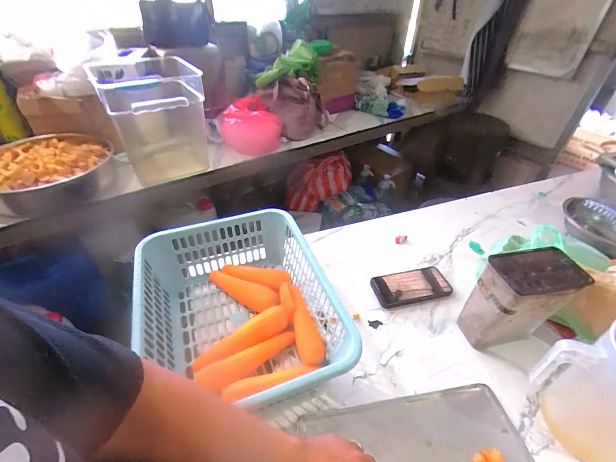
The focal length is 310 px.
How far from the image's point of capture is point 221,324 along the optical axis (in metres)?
0.615

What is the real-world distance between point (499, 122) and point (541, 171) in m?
0.469

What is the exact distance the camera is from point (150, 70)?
1.081 m

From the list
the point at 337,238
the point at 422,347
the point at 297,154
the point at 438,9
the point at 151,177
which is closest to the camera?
the point at 422,347

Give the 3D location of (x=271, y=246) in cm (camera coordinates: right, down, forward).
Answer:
(-8.5, 3.5, 71.8)

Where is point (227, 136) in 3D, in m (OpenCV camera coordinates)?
(-0.344, -0.405, 1.319)

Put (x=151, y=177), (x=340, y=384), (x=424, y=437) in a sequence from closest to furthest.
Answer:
(x=424, y=437) < (x=340, y=384) < (x=151, y=177)

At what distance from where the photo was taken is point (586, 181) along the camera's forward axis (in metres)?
0.963

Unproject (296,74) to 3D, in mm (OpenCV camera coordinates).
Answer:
(-48, -670, 1321)

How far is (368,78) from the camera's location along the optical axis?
1.690 meters

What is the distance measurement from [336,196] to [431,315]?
47.27 inches

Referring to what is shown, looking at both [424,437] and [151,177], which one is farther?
[151,177]

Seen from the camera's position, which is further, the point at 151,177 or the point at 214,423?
the point at 151,177

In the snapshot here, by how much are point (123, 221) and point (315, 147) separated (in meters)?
0.865

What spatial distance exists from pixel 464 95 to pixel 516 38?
350mm

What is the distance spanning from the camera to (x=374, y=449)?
444 mm

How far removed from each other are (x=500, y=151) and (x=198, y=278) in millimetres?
1815

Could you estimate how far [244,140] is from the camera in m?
1.294

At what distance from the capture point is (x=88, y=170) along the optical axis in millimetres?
931

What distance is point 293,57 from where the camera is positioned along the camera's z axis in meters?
1.327

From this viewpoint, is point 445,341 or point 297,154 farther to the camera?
point 297,154

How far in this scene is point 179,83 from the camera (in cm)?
104.4

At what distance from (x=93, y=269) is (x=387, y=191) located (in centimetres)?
171.8
